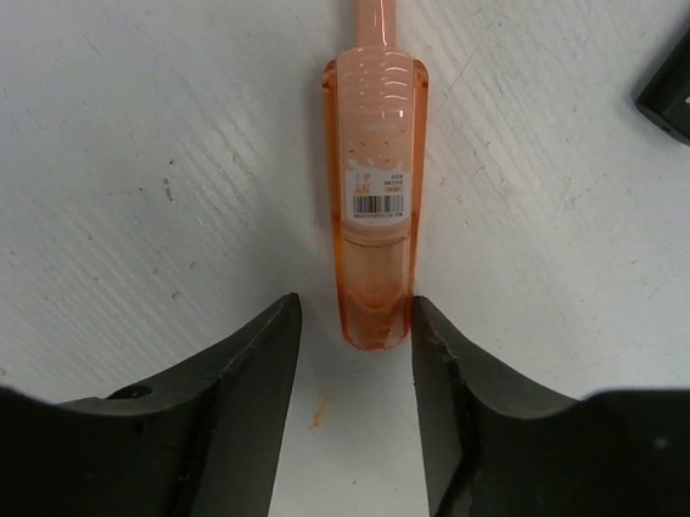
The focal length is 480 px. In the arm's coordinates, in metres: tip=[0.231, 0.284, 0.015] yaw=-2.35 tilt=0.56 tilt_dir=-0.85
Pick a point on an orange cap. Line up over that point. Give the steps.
Orange cap: at (381, 9)
Where the gripper would land: (355, 307)
Gap right in the image: about 0.007 m
Gap up in the image: about 0.083 m
Image right, in the arm's axes = (cos(yaw), sin(yaw)) = (cos(-2.35), sin(-2.35)) = (-0.703, -0.711)
Image up, in the arm's axes = (-sin(yaw), cos(yaw)) = (0.711, -0.703)
Move = gap right * image right + gap up * image up = 0.007 * (-0.703, -0.711) + 0.083 * (0.711, -0.703) = (0.054, -0.063) m
Goal = tip + move = (0.231, 0.284) + (0.054, -0.063) = (0.285, 0.221) m
Length of the move = sqrt(0.054^2 + (-0.063)^2) = 0.083 m
Lined up to begin with (within 0.02 m)? 0.083 >= 0.02, so no
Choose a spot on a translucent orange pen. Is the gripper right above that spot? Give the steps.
Translucent orange pen: at (376, 88)
Where the gripper would land: (355, 307)
Gap right in the image: about 0.005 m
Gap up in the image: about 0.064 m
Image right, in the arm's axes = (cos(yaw), sin(yaw)) = (cos(-2.35), sin(-2.35)) = (-0.703, -0.711)
Image up, in the arm's axes = (-sin(yaw), cos(yaw)) = (0.711, -0.703)
Move = gap right * image right + gap up * image up = 0.005 * (-0.703, -0.711) + 0.064 * (0.711, -0.703) = (0.042, -0.049) m
Goal = tip + move = (0.231, 0.284) + (0.042, -0.049) = (0.273, 0.235) m
Length of the move = sqrt(0.042^2 + (-0.049)^2) = 0.065 m
Lined up (within 0.02 m)? 0.065 >= 0.02, so no
